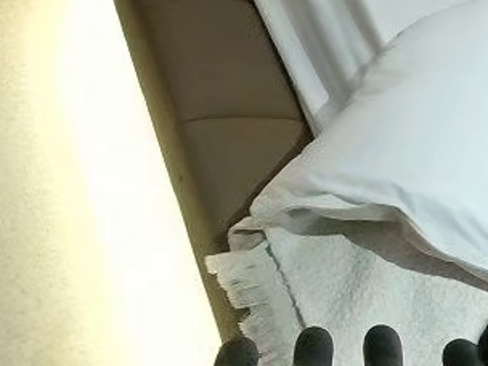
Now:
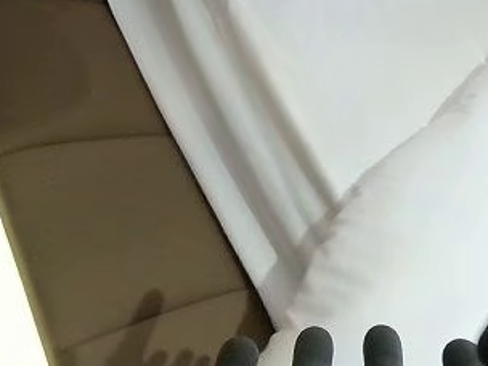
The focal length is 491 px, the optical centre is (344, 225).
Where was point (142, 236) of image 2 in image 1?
[231, 65]
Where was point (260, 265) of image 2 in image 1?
[315, 102]
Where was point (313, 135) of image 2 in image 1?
[370, 2]
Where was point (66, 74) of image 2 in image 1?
out of view
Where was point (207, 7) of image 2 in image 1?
out of view
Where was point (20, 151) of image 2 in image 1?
out of view
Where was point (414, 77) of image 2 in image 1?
out of view
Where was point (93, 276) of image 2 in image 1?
[199, 82]
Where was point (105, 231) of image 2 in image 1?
[206, 55]
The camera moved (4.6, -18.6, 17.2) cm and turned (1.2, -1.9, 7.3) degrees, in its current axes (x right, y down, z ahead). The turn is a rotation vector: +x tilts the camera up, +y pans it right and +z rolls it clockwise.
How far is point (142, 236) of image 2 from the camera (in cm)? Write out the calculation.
Match in image 1: (231, 65)
Lens distortion: small
With the camera's turn undone = (231, 65) rotated by (-1.2, 1.9, -7.3) degrees = (230, 92)
Shift in y = 92 - 236 = -144 px
Pixels from centre = 92 - 225 = -133 px
Depth = (focal length * move down - pixels from centre * move ahead) / shift = (491 * (-18.6) - (-133) * 17.2) / (-144) = (-9132.6 - (-2287.6)) / (-144) = -6845 / (-144) = 47.5 cm
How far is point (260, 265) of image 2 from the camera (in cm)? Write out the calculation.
Match in image 1: (315, 102)
Lens distortion: small
With the camera's turn undone = (315, 102) rotated by (-1.2, 1.9, -7.3) degrees = (317, 117)
Shift in y = 117 - 265 = -148 px
Pixels from centre = 117 - 225 = -108 px
Depth = (focal length * move down - pixels from centre * move ahead) / shift = (491 * (-18.6) - (-108) * 17.2) / (-148) = (-9132.6 - (-1857.6)) / (-148) = -7275 / (-148) = 49.2 cm
